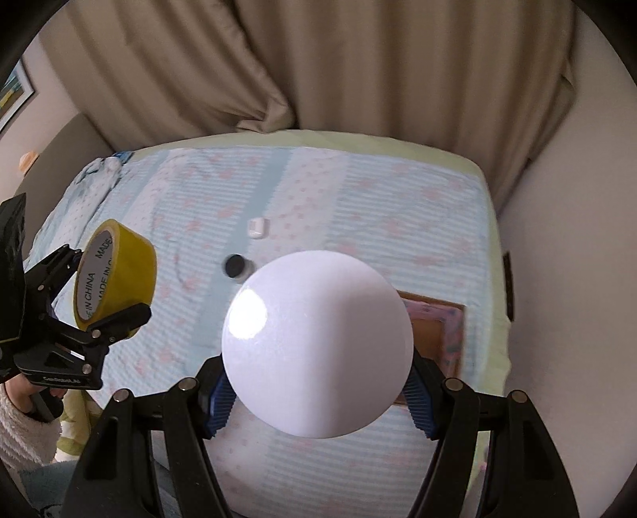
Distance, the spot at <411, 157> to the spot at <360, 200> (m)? Around 0.239 m, point to point.
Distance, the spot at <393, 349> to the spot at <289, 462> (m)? Around 0.444 m, point to point.
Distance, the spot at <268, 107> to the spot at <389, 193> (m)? Around 0.518 m, point to point.
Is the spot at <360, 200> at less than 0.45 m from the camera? No
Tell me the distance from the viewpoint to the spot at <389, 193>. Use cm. I'd estimate 57.9 cm.
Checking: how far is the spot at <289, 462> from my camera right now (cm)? 35.3 cm.
